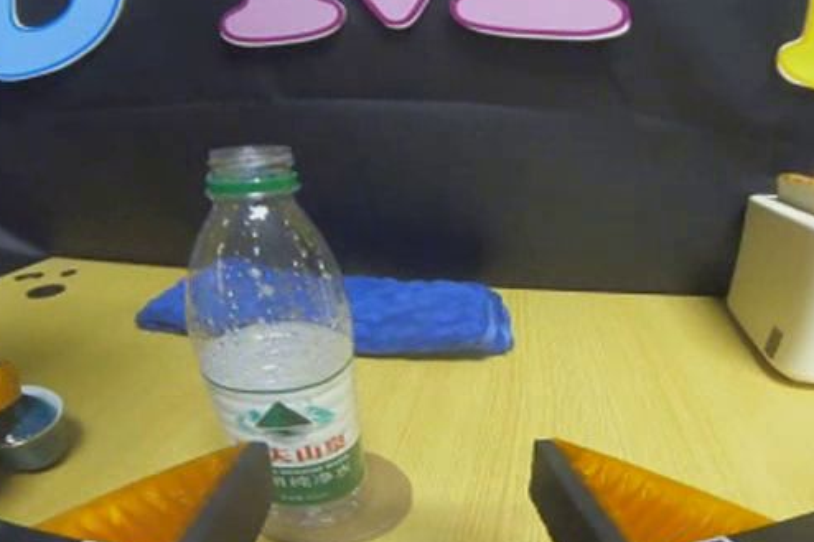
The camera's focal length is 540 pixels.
Width-wise, the bottle comes in at 6.4 centimetres.
Measured from the camera, the bottle is 19.5 centimetres away.
In the real scene, the bottle at (x=269, y=318) and the round coaster at (x=386, y=486) are separated by 16.3 centimetres, point to point.
